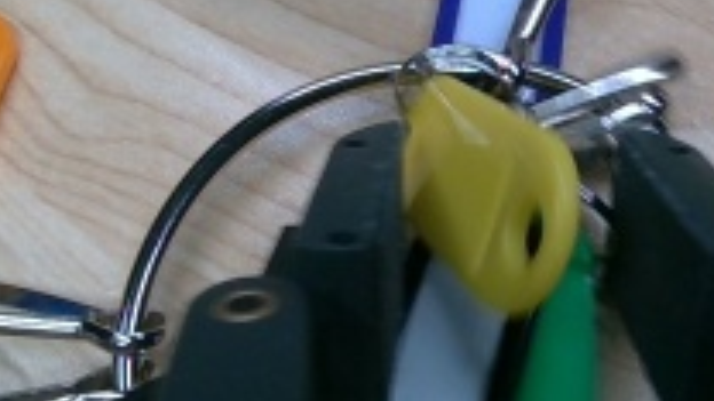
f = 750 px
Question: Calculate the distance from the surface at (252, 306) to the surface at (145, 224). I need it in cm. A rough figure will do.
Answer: 5

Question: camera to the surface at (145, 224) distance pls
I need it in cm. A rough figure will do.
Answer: 12

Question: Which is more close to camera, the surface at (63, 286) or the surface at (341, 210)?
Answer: surface at (341, 210)

